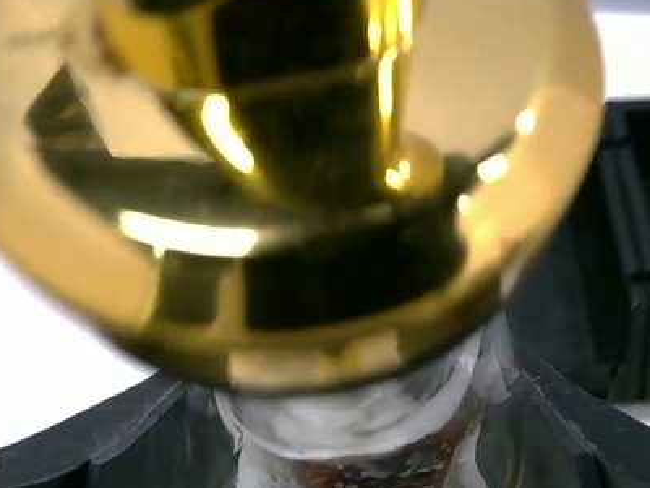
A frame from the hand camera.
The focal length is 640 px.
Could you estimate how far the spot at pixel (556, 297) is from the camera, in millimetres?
The spot at pixel (556, 297) sits about 402 mm away.

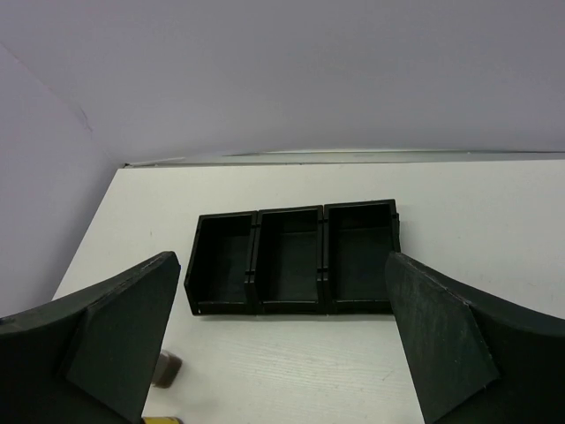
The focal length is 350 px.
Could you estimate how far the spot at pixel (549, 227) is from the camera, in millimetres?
The spot at pixel (549, 227) sits about 560 mm away.

